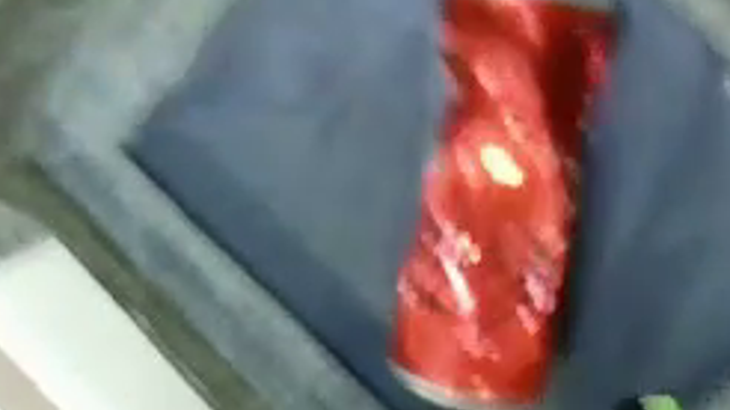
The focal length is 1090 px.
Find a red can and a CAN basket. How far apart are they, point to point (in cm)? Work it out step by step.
Red can: pixel (505, 197), depth ≈ 31.2 cm
CAN basket: pixel (72, 25), depth ≈ 35.3 cm
Offset in the image plane ≈ 14.6 cm
Depth offset = 35.3 - 31.2 = 4.1 cm
Straight-line distance = sqrt(offset in the image plane^2 + depth offset^2) = sqrt(14.6^2 + 4.1^2) = 15.2 cm
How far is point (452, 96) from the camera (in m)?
0.318
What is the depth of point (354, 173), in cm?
36.5
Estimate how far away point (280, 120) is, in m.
0.368
